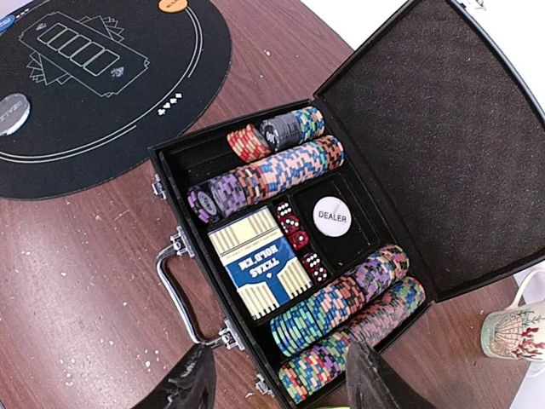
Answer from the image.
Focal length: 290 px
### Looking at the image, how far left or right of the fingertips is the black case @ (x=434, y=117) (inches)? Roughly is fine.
Probably 6 inches right.

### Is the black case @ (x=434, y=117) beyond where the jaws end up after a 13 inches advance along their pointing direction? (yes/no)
No.

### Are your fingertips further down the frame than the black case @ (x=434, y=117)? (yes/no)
Yes.

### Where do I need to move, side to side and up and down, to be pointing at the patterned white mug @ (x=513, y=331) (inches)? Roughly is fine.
13 inches right and 7 inches down in the end effector's frame.

